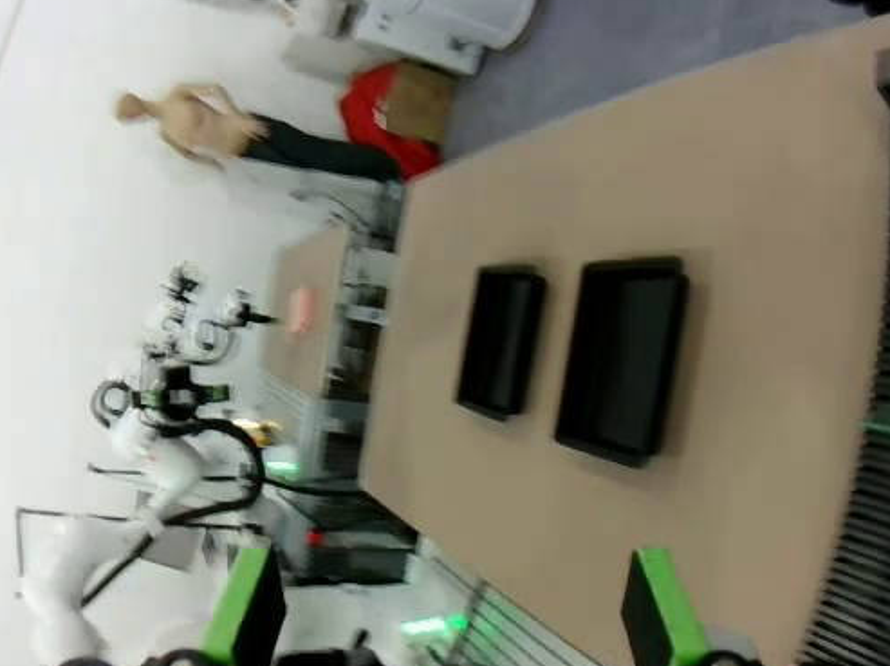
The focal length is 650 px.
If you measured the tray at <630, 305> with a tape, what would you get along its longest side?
19.1 cm
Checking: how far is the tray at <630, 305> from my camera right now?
62.2 cm
